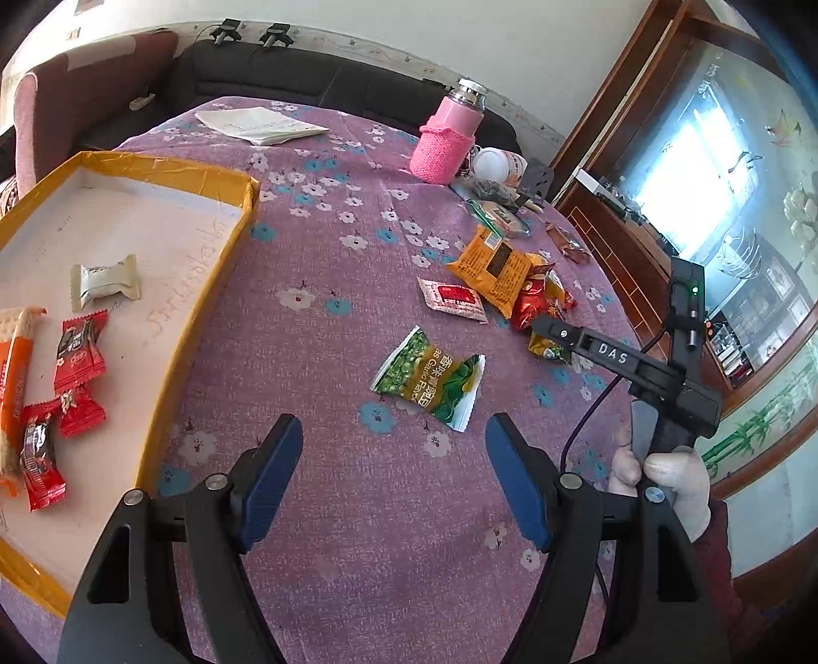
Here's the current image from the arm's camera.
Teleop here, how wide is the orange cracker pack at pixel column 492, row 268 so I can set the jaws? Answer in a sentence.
From the image, the width of the orange cracker pack at pixel column 492, row 268 is estimated at 7 centimetres.
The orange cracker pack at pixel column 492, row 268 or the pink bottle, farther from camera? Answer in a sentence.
In terms of distance to the camera, between the orange cracker pack at pixel column 492, row 268 and the pink bottle the larger belongs to the pink bottle.
